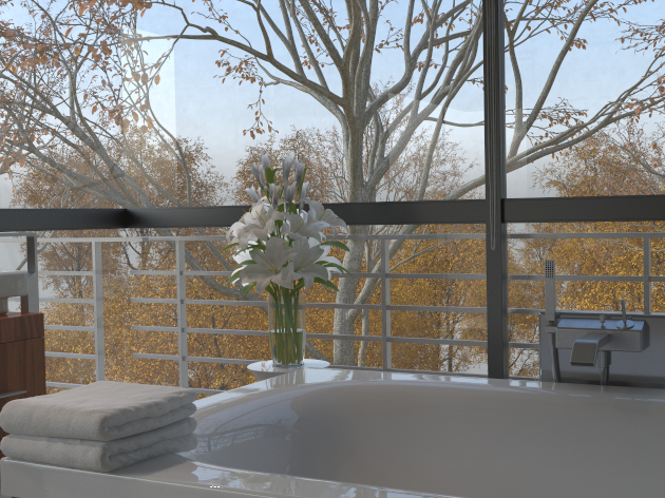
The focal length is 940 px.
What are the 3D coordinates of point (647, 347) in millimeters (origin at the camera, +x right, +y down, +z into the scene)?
(941, 295, 2746)

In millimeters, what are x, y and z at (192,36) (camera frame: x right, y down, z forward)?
(-2175, -3321, 14773)

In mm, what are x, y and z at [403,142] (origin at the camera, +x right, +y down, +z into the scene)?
(1321, -1962, 17261)

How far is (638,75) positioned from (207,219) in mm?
2488

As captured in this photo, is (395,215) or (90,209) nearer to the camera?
(395,215)

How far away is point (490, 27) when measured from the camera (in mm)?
3491

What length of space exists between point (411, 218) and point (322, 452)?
1.21m

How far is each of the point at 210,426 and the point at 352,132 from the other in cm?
1371

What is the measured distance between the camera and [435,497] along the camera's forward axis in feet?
5.63

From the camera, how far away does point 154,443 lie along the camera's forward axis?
208 centimetres

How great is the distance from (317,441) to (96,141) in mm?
13809

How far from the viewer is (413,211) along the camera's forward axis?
3.70 meters

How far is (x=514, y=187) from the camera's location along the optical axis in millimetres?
5275

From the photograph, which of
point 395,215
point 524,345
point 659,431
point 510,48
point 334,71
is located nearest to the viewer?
point 659,431

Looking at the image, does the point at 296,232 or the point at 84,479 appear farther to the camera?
the point at 296,232

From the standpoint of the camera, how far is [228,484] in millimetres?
1846

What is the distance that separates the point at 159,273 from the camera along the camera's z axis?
9.18 meters

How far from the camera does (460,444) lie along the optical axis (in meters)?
2.76

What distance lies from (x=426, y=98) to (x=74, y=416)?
404 cm

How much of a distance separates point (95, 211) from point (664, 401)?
2.67 metres

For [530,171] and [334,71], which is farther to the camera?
[334,71]

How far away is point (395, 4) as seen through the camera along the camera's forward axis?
19.3 ft

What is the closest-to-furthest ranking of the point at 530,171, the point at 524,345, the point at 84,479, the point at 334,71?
the point at 84,479
the point at 530,171
the point at 334,71
the point at 524,345
